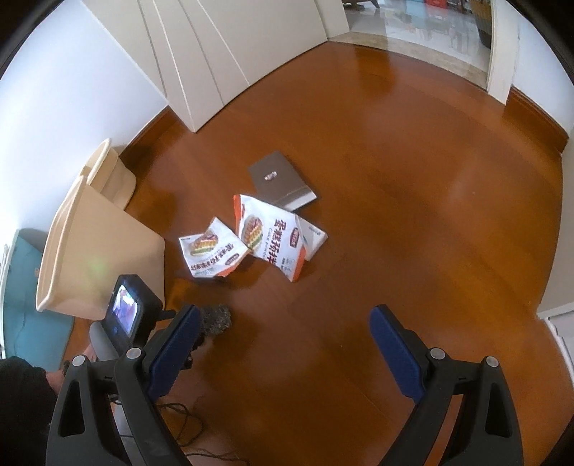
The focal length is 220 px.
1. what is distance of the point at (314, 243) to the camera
0.333 m.
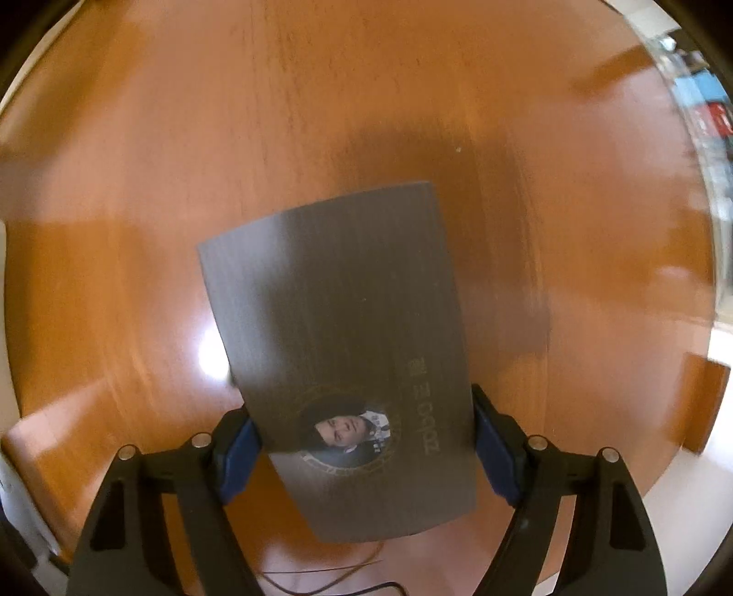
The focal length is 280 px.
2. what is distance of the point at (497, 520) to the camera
0.138 m.
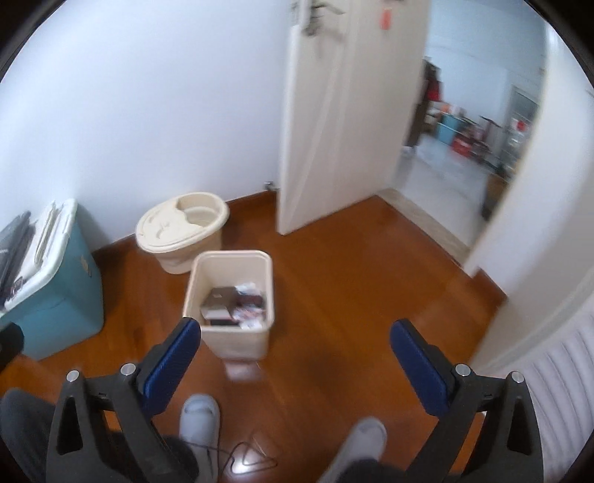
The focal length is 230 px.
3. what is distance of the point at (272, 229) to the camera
1.082 m.
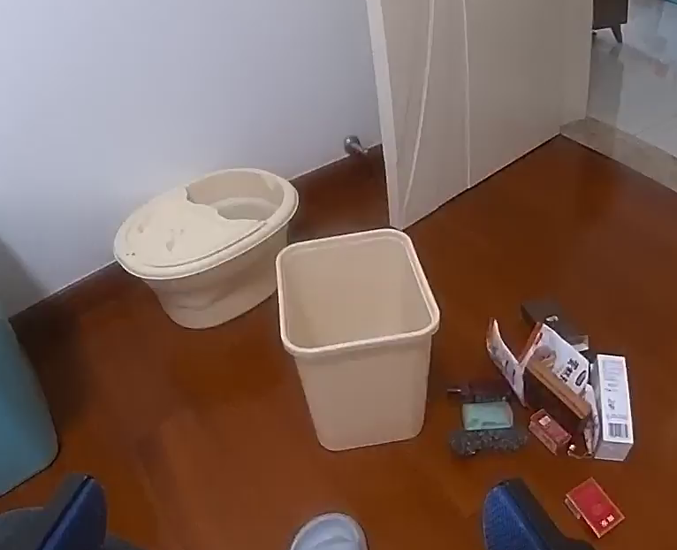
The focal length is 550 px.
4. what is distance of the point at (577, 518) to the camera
0.689 m.
